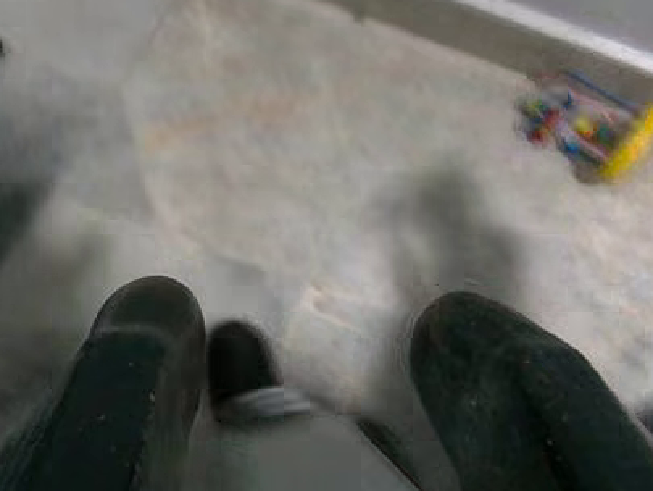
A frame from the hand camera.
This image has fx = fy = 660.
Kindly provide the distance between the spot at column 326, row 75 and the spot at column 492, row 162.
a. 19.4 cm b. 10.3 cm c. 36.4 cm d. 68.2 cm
a.
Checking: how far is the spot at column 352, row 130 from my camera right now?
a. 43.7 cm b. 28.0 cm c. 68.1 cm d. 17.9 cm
c.
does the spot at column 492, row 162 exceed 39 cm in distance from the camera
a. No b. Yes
b.
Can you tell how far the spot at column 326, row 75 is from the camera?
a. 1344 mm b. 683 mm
b.
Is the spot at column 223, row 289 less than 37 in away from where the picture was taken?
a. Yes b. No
a.
